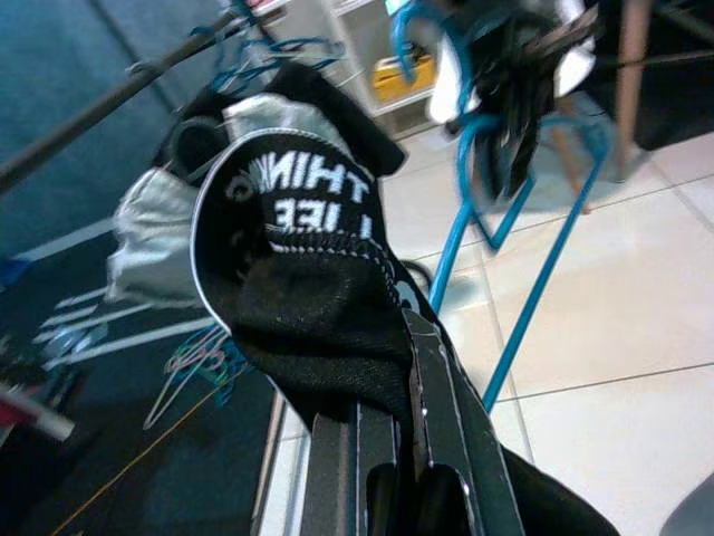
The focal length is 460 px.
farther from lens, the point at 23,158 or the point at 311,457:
The point at 23,158.
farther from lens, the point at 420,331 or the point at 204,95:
The point at 204,95.
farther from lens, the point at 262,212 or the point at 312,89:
The point at 312,89.
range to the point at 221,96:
715 mm.
